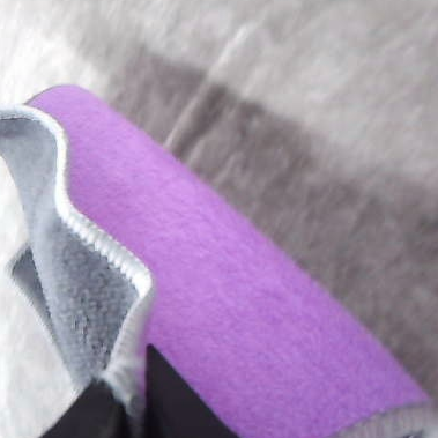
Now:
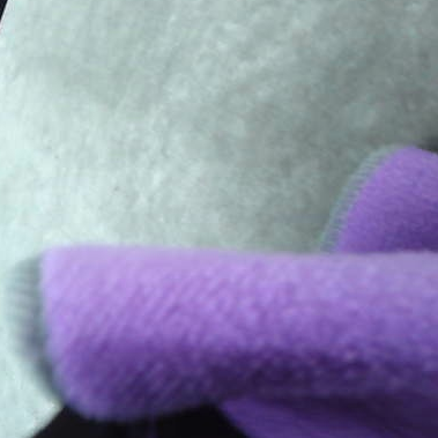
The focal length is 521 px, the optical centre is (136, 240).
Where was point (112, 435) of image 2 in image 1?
on the gripper
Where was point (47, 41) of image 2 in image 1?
out of view
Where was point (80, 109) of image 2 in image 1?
out of view
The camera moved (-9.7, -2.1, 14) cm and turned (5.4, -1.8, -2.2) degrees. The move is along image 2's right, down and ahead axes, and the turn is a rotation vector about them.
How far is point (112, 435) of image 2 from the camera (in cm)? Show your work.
Same point in image 1: it moves with the camera, so can't triangulate
Estimated depth: about 8.8 cm
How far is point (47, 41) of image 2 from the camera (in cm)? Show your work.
Same point in image 1: out of view, so can't triangulate
Estimated depth: about 46.9 cm
